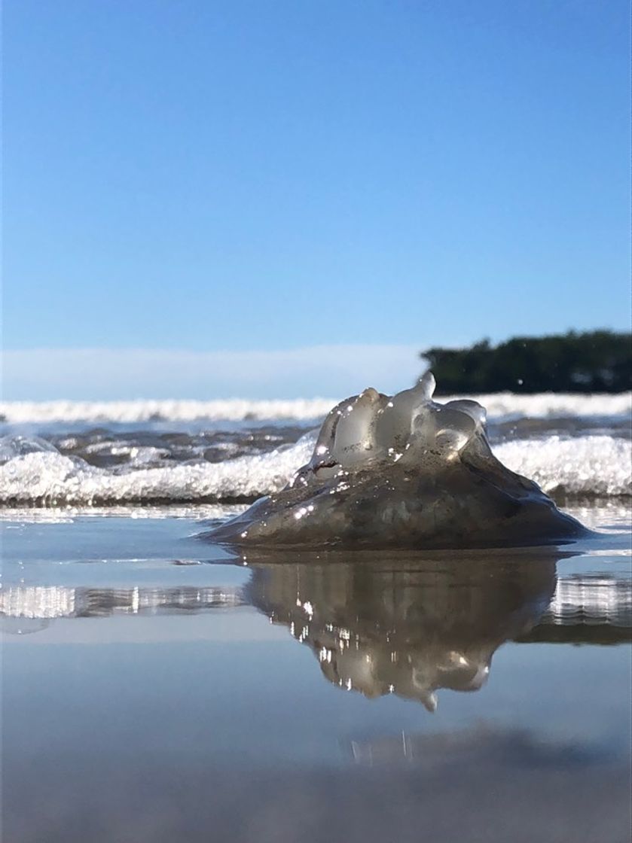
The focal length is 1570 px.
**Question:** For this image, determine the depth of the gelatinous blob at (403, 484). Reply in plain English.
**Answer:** From the lens, the gelatinous blob at (403, 484) is about 76.7cm away.

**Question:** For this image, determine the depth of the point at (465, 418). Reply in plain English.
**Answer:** From the lens, the point at (465, 418) is about 78.2cm away.

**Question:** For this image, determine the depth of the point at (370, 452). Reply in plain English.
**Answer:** From the lens, the point at (370, 452) is about 79.1cm away.

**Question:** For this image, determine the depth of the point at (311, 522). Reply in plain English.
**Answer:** From the lens, the point at (311, 522) is about 75.6cm away.

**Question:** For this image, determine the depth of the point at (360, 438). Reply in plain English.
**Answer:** From the lens, the point at (360, 438) is about 79.5cm away.

